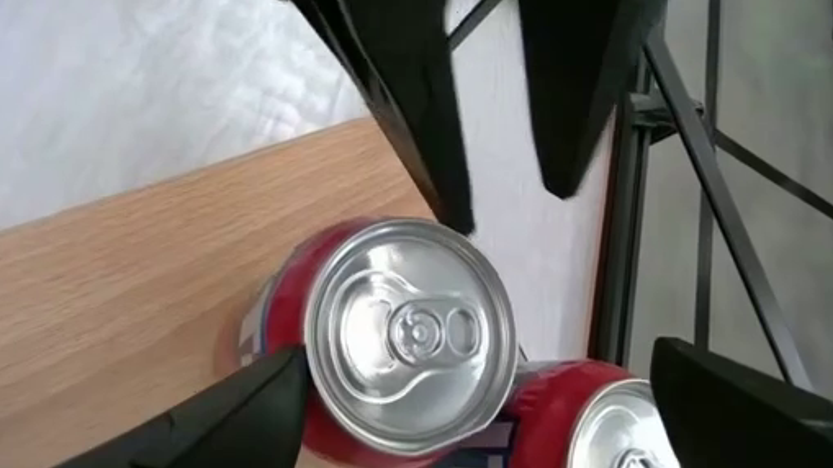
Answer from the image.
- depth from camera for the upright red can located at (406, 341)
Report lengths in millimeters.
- About 126 millimetres
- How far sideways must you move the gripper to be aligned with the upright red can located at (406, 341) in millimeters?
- Left by 16 millimetres
